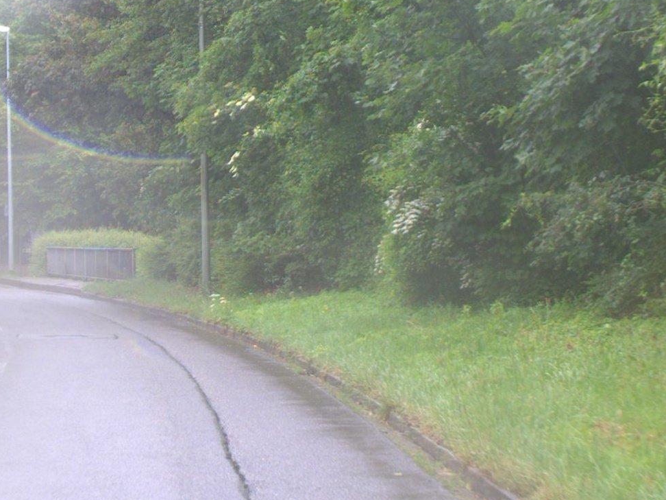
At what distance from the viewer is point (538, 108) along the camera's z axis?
1028 inches

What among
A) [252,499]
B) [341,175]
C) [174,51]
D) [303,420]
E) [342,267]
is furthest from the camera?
[174,51]

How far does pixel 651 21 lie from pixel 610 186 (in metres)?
2.56

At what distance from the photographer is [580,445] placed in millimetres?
12734

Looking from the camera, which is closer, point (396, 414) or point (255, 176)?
point (396, 414)

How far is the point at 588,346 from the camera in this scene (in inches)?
847

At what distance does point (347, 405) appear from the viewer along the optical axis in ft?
65.8

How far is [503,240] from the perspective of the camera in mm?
30628

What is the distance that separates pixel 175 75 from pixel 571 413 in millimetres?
37254

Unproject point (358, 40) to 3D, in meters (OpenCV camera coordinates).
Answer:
(0.41, -3.41, 38.68)

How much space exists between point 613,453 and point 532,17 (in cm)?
1691

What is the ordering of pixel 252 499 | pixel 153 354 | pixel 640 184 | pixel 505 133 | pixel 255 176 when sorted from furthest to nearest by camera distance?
1. pixel 255 176
2. pixel 505 133
3. pixel 153 354
4. pixel 640 184
5. pixel 252 499

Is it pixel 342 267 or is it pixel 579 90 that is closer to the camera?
pixel 579 90

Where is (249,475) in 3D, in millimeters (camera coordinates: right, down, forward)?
(-516, 1387, 14521)

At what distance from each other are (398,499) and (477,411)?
268cm

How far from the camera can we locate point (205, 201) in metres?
51.7

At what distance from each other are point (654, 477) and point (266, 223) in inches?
1300

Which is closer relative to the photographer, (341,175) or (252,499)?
(252,499)

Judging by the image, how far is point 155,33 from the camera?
49009mm

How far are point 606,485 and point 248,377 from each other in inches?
509

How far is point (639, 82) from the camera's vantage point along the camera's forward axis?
25069 millimetres

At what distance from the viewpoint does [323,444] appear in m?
16.8

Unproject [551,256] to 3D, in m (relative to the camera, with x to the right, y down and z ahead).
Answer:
(2.72, 0.08, 29.54)
